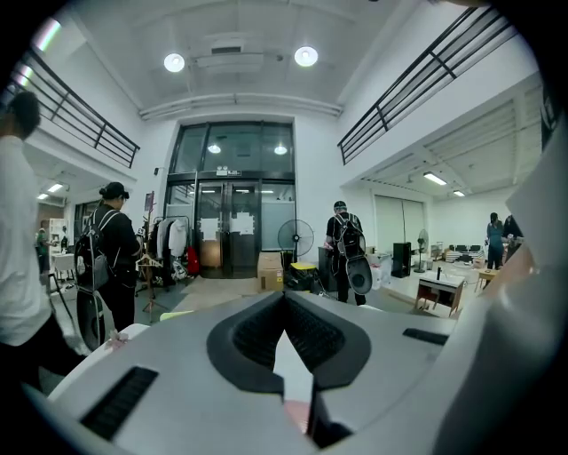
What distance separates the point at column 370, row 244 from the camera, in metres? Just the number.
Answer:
3.70
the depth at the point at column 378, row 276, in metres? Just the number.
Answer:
2.51
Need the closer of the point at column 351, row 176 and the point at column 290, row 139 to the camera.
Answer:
point at column 351, row 176
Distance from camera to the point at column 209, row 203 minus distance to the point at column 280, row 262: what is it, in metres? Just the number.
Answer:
0.44
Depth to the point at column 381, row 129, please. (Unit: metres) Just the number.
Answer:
2.12
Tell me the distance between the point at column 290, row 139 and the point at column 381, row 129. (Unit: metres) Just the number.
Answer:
2.66
